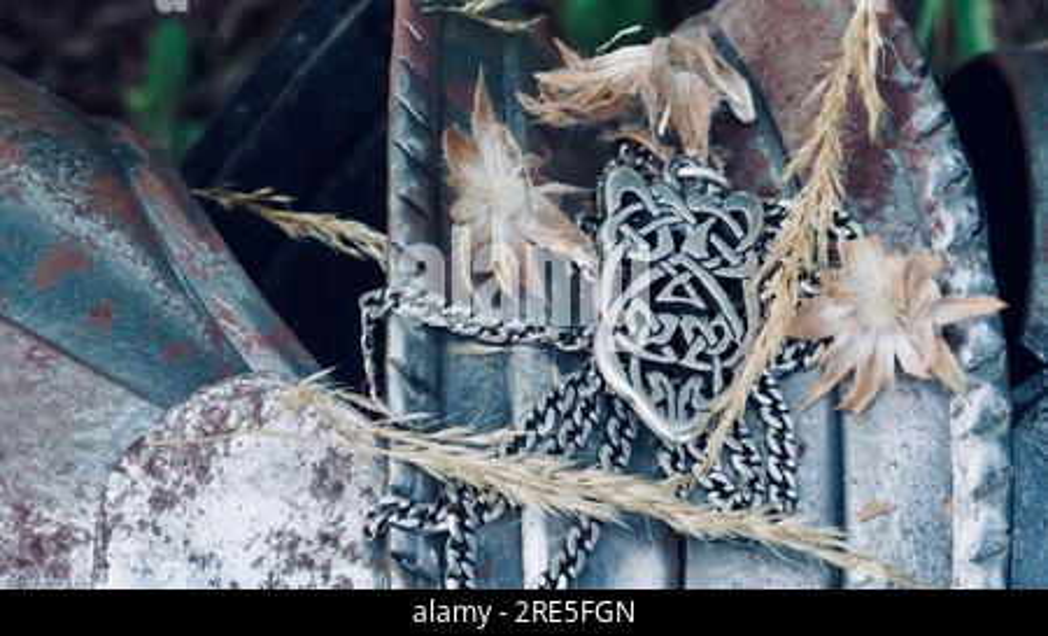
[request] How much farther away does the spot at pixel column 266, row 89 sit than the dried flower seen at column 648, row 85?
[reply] 5.6in.
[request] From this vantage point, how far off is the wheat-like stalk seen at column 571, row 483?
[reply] 20.8in.
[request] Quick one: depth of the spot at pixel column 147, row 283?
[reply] 22.6in.
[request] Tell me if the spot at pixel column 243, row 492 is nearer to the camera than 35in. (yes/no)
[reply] Yes.
